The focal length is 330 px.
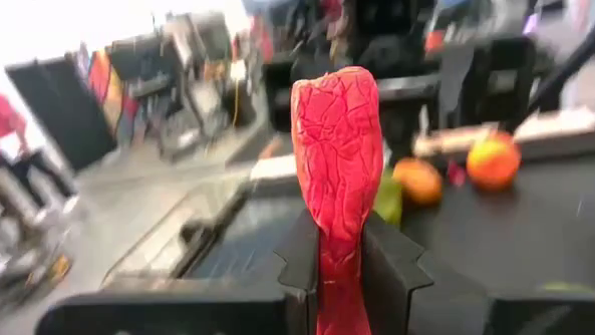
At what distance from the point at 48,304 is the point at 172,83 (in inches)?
105.52

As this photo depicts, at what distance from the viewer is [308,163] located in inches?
3.62

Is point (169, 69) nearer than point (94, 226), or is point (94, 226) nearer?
point (94, 226)

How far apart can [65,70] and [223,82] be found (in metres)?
1.910

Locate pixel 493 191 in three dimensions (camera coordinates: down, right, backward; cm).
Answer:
(3.7, 30.8, -49.8)

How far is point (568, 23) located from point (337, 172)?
4.294ft

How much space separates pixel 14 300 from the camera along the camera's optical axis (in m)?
2.328

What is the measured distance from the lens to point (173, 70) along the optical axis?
3.981 m

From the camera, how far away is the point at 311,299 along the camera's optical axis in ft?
0.220

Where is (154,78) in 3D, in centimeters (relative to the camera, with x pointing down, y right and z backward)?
(-106.6, -172.0, -393.7)

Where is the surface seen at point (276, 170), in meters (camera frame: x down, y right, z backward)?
(0.006, -0.050, -0.792)

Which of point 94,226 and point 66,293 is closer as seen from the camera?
point 66,293

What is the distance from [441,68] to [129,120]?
4.826 metres

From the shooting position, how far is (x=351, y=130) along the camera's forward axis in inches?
3.54

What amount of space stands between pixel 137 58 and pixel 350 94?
170.19 inches

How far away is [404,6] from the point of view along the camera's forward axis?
0.217 meters

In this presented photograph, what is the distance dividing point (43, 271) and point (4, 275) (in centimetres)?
32.1

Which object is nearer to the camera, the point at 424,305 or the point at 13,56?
the point at 424,305

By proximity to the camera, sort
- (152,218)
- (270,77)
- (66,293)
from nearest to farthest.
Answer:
(270,77) < (66,293) < (152,218)

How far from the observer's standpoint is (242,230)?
62.9 cm

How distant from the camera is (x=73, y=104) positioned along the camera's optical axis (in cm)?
413.0

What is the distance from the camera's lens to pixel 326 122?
0.090m

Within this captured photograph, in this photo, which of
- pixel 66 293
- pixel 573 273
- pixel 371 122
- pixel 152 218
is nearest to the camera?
pixel 371 122
